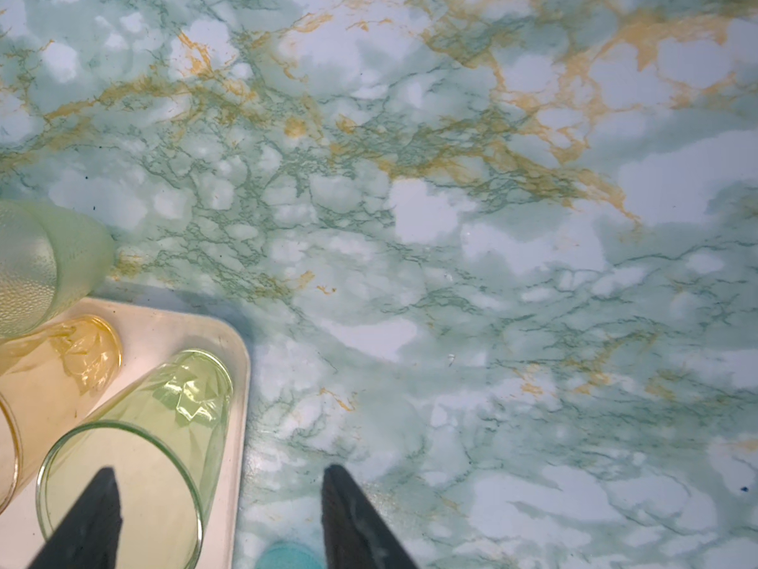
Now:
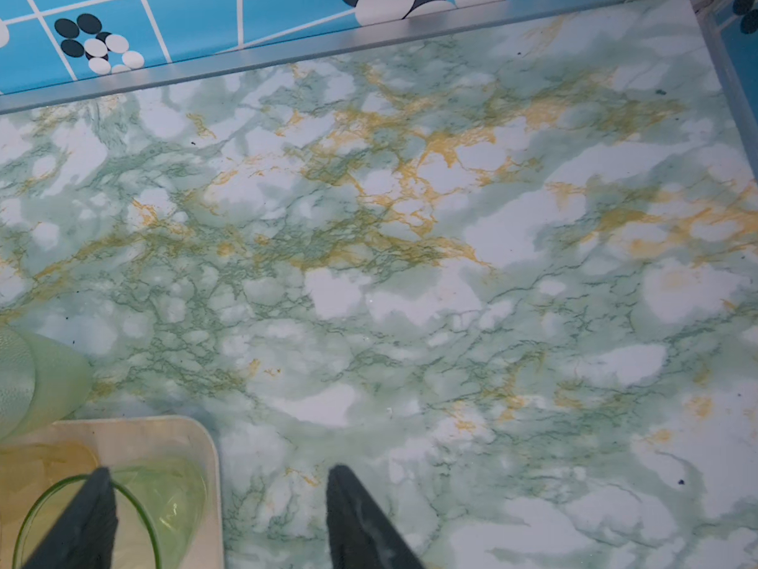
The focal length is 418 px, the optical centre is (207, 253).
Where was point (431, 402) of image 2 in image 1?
[502, 358]
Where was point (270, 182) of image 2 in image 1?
[375, 43]
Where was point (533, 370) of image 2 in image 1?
[635, 350]
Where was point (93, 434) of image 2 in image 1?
[114, 313]
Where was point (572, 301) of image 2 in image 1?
[721, 285]
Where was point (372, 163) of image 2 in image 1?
[529, 42]
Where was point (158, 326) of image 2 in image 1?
[197, 210]
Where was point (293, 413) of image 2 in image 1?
[340, 338]
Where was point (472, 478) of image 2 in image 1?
[519, 438]
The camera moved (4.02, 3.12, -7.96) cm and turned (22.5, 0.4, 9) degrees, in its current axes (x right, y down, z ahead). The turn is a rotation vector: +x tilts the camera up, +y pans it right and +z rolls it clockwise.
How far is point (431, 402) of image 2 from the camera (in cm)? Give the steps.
Match in image 1: (502, 358)
Lens distortion: small, but non-square pixels can throw off triangulation
Depth ≈ 32.1 cm
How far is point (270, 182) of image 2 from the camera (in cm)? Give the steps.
Match in image 1: (375, 43)
Lens distortion: small, but non-square pixels can throw off triangulation
Depth ≈ 39.2 cm
